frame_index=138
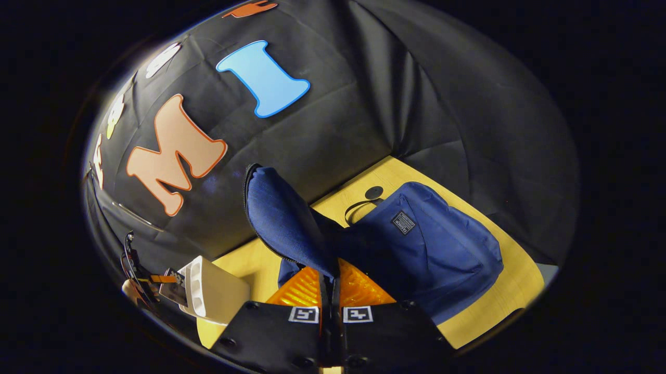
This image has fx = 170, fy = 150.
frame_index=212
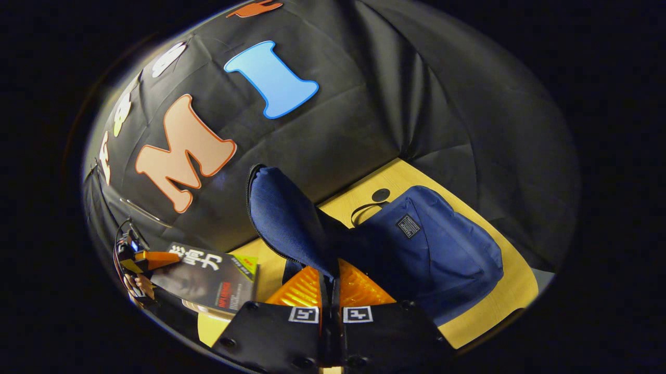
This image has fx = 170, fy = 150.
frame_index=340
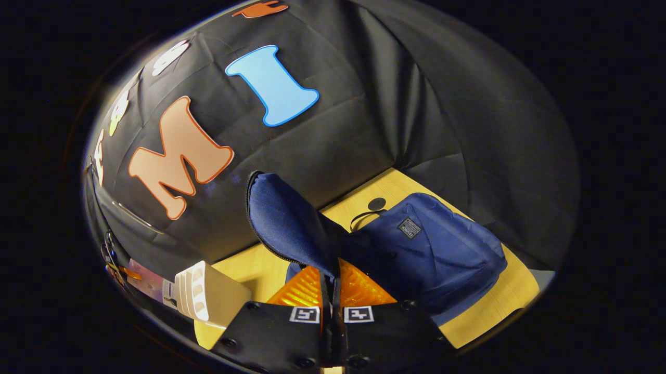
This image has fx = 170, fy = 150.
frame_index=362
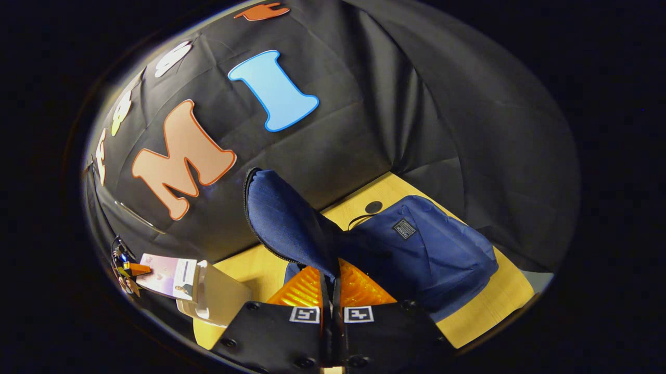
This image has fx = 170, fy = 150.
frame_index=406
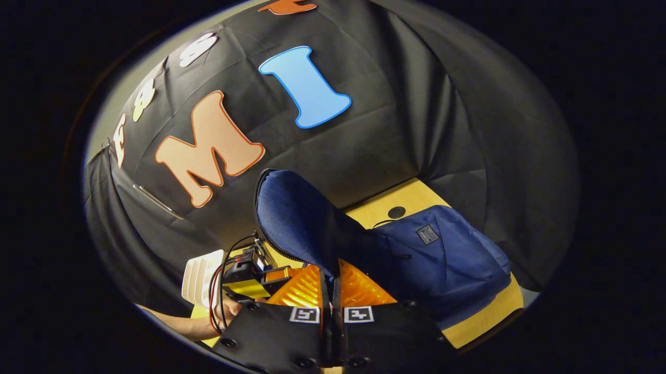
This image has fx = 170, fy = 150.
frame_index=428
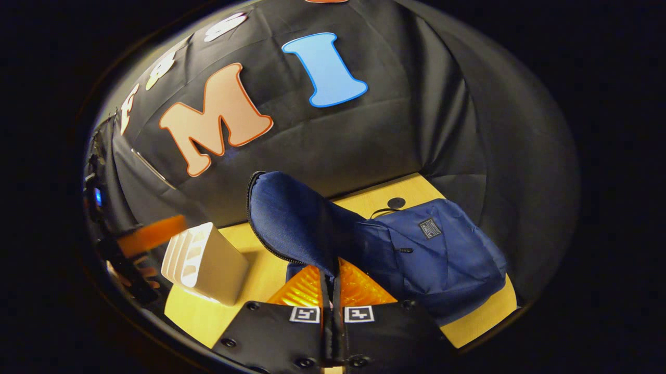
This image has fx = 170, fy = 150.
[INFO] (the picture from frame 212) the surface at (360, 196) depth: 524 millimetres
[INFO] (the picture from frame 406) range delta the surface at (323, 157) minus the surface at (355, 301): 384 millimetres
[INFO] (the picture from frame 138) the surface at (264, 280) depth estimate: 391 millimetres
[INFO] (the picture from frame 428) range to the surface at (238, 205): 572 millimetres
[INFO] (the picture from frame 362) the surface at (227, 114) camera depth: 335 millimetres
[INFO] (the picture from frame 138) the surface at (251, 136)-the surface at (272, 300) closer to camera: The surface at (272, 300)
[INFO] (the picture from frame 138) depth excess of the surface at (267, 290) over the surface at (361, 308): 288 millimetres
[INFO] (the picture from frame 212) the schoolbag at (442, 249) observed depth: 195 millimetres
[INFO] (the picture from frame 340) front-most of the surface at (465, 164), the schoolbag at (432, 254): The schoolbag at (432, 254)
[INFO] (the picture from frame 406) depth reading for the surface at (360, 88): 364 millimetres
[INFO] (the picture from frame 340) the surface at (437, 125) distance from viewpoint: 472 millimetres
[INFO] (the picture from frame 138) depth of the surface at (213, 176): 392 millimetres
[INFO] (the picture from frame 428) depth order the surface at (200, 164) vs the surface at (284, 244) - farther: The surface at (200, 164)
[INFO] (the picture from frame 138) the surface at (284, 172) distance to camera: 464 millimetres
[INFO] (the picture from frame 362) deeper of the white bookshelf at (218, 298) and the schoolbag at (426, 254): The white bookshelf
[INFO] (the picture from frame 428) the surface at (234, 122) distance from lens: 374 millimetres
